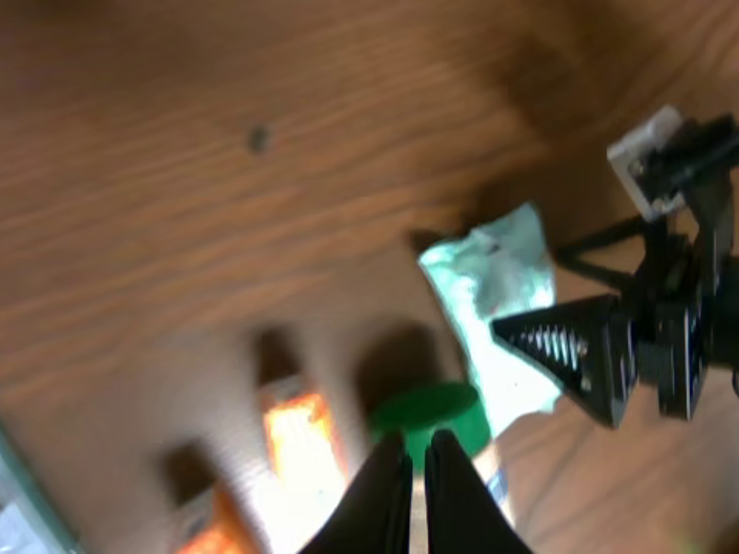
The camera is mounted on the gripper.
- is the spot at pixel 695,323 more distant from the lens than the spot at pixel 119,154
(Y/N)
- N.
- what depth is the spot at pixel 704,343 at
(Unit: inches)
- 8.6 inches.
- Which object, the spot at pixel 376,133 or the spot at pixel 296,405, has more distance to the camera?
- The spot at pixel 376,133.
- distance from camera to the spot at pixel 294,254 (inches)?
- 11.3 inches.
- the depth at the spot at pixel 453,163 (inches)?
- 12.4 inches.
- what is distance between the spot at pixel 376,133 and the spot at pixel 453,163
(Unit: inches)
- 2.1 inches.
